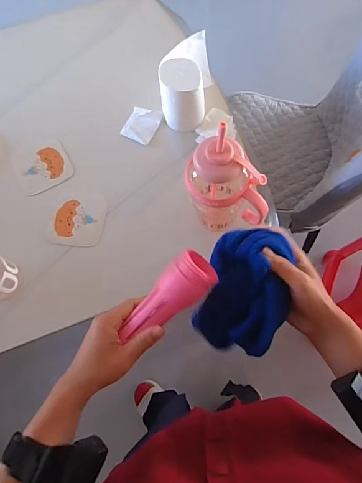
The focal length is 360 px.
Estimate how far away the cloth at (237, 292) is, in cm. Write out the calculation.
Edges: (259, 228), (222, 350)
Actual span ~ 13.9 cm
Span in pixels = sqrt((259 - 222)**2 + (350 - 228)**2) = 127 px
Distance = focal length * actual span / span in pixels = 360 * 13.9 / 127 = 39.4 cm
